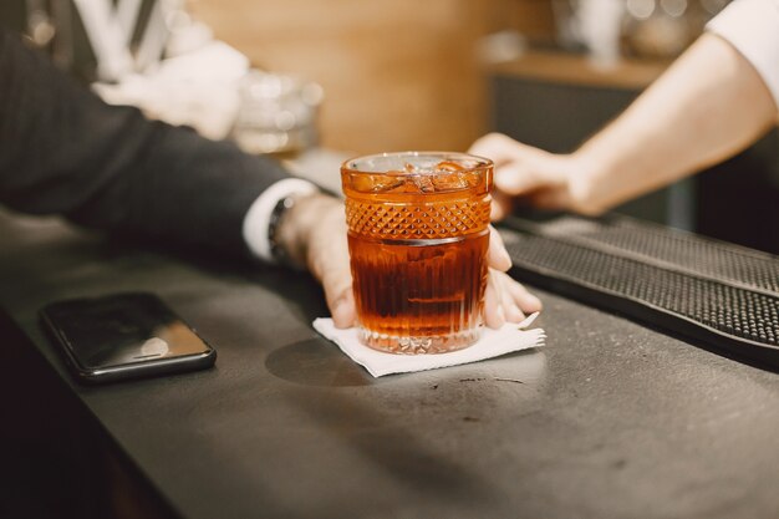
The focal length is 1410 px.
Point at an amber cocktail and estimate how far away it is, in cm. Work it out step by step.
Pixel: (418, 247)
Edges: (416, 152), (421, 351)
Apparent size = sqrt((421 - 416)^2 + (351 - 152)^2) = 199 px
Real size: about 10.8 cm
Distance from the camera = focal length * real size / apparent size = 1410 * 10.8 / 199 = 76.5 cm
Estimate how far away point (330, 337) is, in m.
0.798
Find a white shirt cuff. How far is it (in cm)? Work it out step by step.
Pixel: (265, 212)
Edges: (249, 249), (294, 178)
Apparent size = sqrt((294 - 249)^2 + (249 - 178)^2) = 84 px
Real size: about 5.7 cm
Distance from the camera = focal length * real size / apparent size = 1410 * 5.7 / 84 = 95.7 cm
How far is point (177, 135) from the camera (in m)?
1.025
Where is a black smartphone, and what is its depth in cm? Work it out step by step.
Pixel: (125, 337)
Edges: (44, 325), (215, 351)
Apparent size = sqrt((215 - 44)^2 + (351 - 325)^2) = 173 px
Real size: about 9.7 cm
Distance from the camera = focal length * real size / apparent size = 1410 * 9.7 / 173 = 79.1 cm
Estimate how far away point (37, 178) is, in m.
1.014
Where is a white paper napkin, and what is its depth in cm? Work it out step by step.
Pixel: (433, 360)
Edges: (316, 330), (543, 342)
Apparent size = sqrt((543 - 316)^2 + (342 - 330)^2) = 227 px
Real size: about 12.3 cm
Distance from the camera = focal length * real size / apparent size = 1410 * 12.3 / 227 = 76.4 cm
